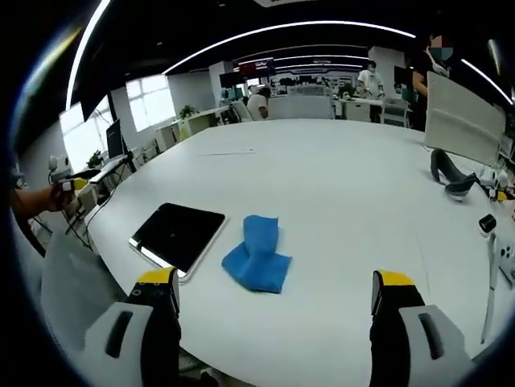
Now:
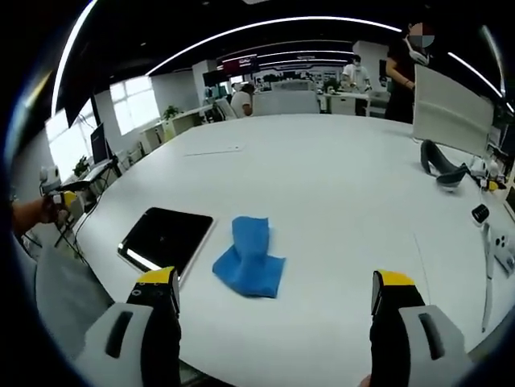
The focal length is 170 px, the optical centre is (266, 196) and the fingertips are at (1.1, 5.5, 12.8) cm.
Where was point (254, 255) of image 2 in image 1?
[262, 252]
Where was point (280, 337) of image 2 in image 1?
[281, 332]
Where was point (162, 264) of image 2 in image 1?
[169, 260]
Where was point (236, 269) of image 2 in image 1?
[245, 265]
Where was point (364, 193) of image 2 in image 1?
[373, 199]
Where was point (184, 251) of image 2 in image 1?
[195, 246]
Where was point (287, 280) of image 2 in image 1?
[292, 278]
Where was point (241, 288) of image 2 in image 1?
[248, 283]
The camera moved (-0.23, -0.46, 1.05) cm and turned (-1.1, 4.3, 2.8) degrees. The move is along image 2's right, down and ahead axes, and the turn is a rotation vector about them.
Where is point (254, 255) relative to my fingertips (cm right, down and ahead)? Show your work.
Same point in image 1: (262, 252)
Lens distortion: small
With the camera's turn undone = (262, 252) rotated by (1.1, -4.3, -2.8) degrees = (252, 249)
Shift in y = 249 - 255 = -6 px, too small to triangulate
Depth: about 21.9 cm
Right of the camera: about -1.7 cm
Down from the camera: about 7.9 cm
Offset = (right, down, depth) - fingertips = (-1.7, 7.9, 21.9) - (1.1, 5.5, 12.8) = (-2.8, 2.4, 9.1) cm
Between the fingers? no
